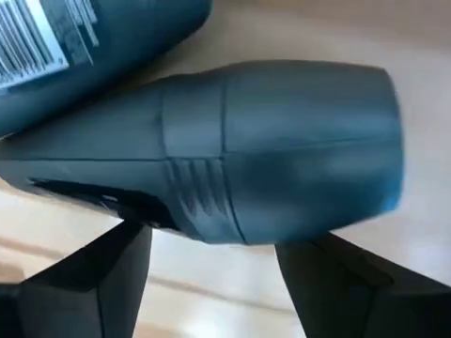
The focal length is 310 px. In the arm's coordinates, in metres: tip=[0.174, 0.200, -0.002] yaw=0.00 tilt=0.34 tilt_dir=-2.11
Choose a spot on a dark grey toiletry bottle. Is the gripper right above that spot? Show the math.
Dark grey toiletry bottle: at (260, 154)
Where the gripper would land: (216, 203)
Error right in the image ≈ 0.010 m
Error up in the image ≈ 0.045 m
Image right, in the arm's axes = (cos(yaw), sin(yaw)) = (cos(0.00), sin(0.00)) = (1.000, 0.000)
Image up, in the arm's axes = (-sin(yaw), cos(yaw)) = (0.000, 1.000)
Move = error right × image right + error up × image up = 0.010 × (1.000, 0.000) + 0.045 × (0.000, 1.000) = (0.010, 0.045) m
Goal = tip + move = (0.174, 0.200) + (0.010, 0.045) = (0.184, 0.245) m
Length of the move = √(0.010² + 0.045²) = 0.046 m
Lined up (within 0.02 m)? 0.046 ≥ 0.02, so no
